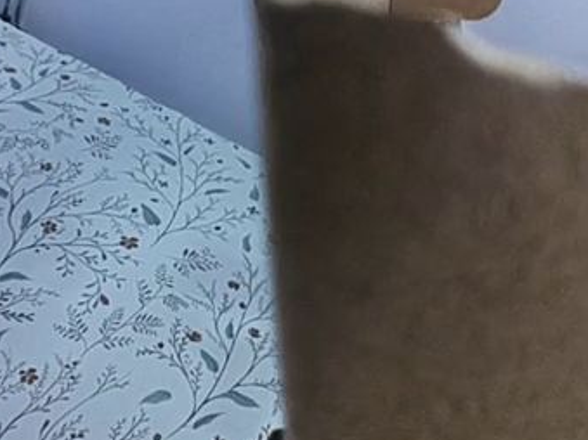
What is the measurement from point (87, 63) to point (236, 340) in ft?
1.797

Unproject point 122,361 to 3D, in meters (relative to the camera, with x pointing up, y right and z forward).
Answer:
(-0.109, -0.130, 0.431)

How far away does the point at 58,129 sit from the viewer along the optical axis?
2.048 feet

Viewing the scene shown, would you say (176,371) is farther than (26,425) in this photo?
Yes

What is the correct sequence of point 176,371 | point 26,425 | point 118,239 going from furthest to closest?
point 118,239 → point 176,371 → point 26,425

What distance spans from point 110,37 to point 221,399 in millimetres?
586

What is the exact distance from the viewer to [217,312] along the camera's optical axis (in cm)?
51.4

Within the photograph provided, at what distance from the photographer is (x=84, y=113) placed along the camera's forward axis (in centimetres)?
67.0

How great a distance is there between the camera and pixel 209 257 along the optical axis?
56.6 centimetres

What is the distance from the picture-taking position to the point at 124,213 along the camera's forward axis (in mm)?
565

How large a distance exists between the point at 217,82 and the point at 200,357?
1.465 ft

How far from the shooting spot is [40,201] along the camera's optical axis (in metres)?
0.526

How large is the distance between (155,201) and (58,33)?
415mm

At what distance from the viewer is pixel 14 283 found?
1.447 feet

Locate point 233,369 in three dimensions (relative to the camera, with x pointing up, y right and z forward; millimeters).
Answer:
(-123, -49, 471)

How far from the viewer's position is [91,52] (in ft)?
2.719

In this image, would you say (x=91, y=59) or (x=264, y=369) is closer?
(x=264, y=369)

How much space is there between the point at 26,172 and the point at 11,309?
6.97 inches

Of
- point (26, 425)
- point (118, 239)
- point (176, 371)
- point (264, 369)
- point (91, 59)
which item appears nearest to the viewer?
point (26, 425)

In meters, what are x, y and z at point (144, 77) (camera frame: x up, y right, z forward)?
(0.205, -0.218, 0.822)

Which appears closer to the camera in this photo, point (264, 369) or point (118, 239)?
point (264, 369)

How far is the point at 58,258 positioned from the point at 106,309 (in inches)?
2.57

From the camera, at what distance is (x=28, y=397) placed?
371 mm
